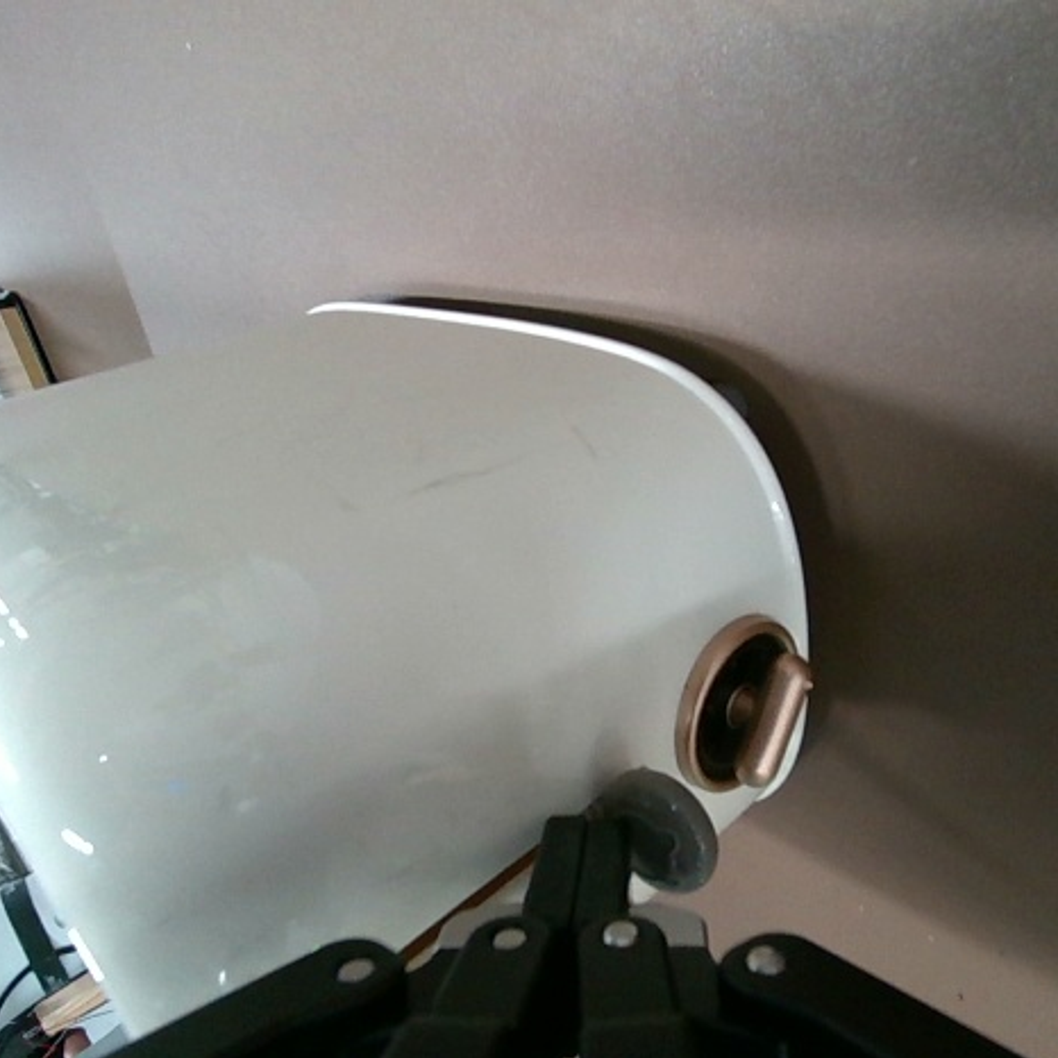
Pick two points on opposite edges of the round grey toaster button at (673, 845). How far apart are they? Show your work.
True size ≈ 2.4 cm
Edges: (619, 777), (704, 884)
Size in the image = √((704 − 619)² + (884 − 777)²) = 137 px
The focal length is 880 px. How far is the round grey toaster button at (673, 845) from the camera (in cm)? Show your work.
Depth = focal length × true size ÷ size in the image = 880 × 2.4 ÷ 137 = 15.4 cm
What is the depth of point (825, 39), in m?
0.166
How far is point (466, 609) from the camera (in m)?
0.147
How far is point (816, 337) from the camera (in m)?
0.193
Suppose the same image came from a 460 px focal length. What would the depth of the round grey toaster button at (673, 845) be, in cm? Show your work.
Depth = focal length × true size ÷ size in the image = 460 × 2.4 ÷ 137 = 8.1 cm
